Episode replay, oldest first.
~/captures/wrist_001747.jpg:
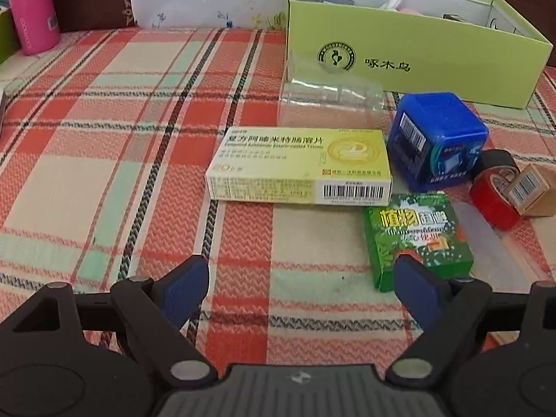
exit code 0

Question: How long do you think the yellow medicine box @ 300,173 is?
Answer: I'd guess 120 millimetres.

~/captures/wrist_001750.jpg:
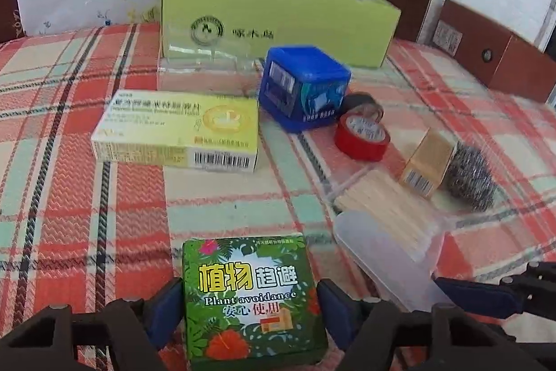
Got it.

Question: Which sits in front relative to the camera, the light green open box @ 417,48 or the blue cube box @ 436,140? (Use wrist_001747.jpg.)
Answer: It looks like the blue cube box is nearer.

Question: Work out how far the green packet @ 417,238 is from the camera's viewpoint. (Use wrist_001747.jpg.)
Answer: Roughly 219 millimetres.

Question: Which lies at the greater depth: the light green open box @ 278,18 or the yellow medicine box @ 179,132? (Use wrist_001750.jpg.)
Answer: The light green open box is more distant.

